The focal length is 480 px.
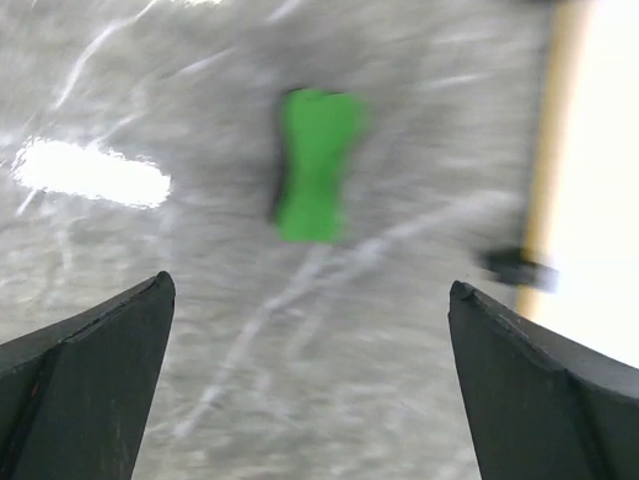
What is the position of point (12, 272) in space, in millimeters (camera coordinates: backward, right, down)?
(-240, -152, 16)

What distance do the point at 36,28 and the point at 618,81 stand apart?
0.291 metres

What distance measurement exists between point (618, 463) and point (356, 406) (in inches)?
10.49

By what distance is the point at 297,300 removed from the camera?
0.278 meters

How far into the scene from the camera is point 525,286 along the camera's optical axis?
30.2 cm

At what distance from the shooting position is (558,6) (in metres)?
0.237

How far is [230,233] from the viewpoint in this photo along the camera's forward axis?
0.831ft

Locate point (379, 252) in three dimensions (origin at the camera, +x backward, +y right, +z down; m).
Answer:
(-0.275, 0.034, 0.007)

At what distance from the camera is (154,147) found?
0.229 meters

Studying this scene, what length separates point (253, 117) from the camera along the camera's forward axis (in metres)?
0.231

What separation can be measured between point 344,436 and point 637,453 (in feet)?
0.946

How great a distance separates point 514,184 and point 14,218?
0.262 meters

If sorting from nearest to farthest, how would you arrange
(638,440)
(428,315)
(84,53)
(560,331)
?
1. (638,440)
2. (84,53)
3. (428,315)
4. (560,331)

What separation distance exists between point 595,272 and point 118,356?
304mm

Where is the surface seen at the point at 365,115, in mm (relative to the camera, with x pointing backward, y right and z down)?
(-241, 23, -63)

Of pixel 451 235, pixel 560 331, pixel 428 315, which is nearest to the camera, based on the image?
pixel 451 235

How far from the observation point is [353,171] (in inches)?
9.92

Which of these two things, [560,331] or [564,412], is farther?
[560,331]

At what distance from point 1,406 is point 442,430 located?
0.324 m

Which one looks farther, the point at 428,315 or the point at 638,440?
the point at 428,315

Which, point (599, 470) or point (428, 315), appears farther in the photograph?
point (428, 315)

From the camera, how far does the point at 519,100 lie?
0.253 meters

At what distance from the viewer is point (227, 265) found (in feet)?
0.854
